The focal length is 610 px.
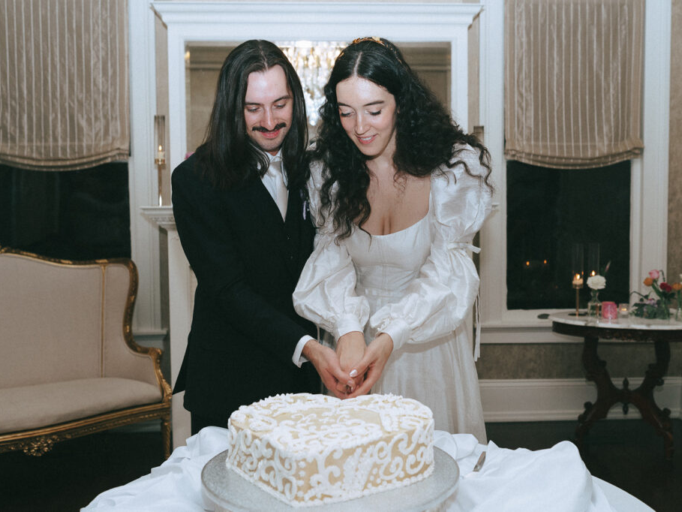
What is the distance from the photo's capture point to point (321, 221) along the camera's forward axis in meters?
1.61

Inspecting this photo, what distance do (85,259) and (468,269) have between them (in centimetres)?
308

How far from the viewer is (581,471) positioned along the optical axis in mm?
886

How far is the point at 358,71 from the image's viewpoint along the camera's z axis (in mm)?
1444

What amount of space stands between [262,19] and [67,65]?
1.30 meters

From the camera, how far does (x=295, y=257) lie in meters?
1.60

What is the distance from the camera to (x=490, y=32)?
3.83 meters

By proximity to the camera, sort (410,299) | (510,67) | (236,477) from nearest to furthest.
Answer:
1. (236,477)
2. (410,299)
3. (510,67)

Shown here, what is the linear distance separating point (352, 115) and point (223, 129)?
32 centimetres

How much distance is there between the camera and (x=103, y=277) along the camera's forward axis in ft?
11.3

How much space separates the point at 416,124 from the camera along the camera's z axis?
5.05 ft

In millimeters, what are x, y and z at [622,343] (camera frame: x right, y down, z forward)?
(1894, 588, 4034)

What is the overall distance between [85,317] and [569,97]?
3176mm

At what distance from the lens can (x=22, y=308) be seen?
3273 millimetres

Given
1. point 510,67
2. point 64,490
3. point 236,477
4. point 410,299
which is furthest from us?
point 510,67

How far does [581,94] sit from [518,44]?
20.1 inches

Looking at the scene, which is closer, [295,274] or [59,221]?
[295,274]

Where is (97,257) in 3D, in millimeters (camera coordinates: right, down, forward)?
(-1554, 7, 3916)

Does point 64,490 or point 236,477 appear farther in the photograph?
point 64,490

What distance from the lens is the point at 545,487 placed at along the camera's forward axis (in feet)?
2.87

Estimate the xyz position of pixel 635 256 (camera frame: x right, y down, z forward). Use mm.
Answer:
(1969, 3, 4009)

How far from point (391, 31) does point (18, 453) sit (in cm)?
318

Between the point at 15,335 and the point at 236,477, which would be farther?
the point at 15,335
